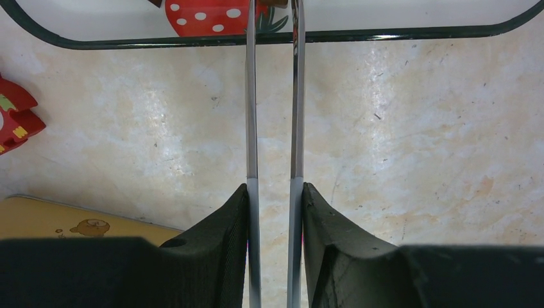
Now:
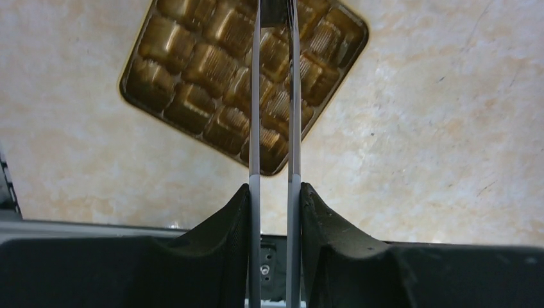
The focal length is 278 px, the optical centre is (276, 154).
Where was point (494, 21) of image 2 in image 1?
[353, 190]
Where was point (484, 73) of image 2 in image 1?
hidden
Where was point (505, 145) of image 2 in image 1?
hidden
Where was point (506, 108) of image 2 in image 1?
hidden
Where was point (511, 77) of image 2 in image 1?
[400, 231]
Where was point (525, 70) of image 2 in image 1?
[413, 221]
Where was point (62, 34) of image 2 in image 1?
out of view
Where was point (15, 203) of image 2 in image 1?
out of view
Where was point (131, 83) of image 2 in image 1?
out of view
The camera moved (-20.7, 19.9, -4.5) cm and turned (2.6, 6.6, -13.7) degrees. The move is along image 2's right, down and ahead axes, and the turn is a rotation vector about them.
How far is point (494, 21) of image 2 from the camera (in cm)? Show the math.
Same point in image 1: (353, 190)
Lens distortion: small
With the camera's turn undone = (353, 190) rotated by (-2.6, -6.6, 13.7) degrees = (308, 215)
Shift in y = 215 - 21 = 194 px
Pixels from centre = 215 - 154 = 61 px
Depth = (focal length * move down - pixels from centre * move ahead) / shift = (278 * 19.9 - 61 * (-4.5)) / 194 = (5532.2 - (-274.5)) / 194 = 5806.7 / 194 = 29.9 cm
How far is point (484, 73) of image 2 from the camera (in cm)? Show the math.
Same point in image 1: hidden, so can't triangulate
Depth ≈ 31.7 cm
